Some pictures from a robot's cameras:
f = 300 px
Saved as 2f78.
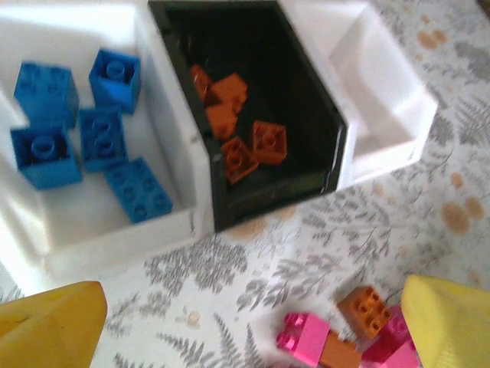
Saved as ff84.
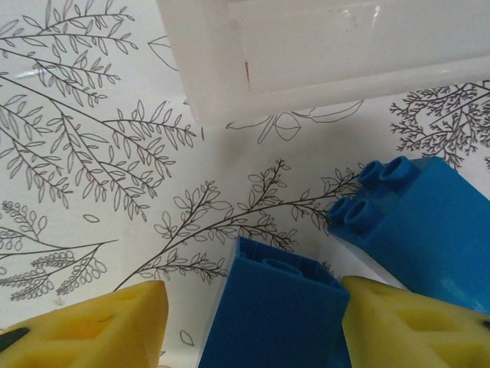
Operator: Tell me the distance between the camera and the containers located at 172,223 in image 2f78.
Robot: 8.0 in.
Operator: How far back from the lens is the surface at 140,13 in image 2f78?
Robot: Depth: 8.6 in.
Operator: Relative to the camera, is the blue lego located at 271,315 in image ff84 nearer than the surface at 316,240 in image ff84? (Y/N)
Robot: Y
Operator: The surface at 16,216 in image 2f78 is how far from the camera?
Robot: About 6.5 in.
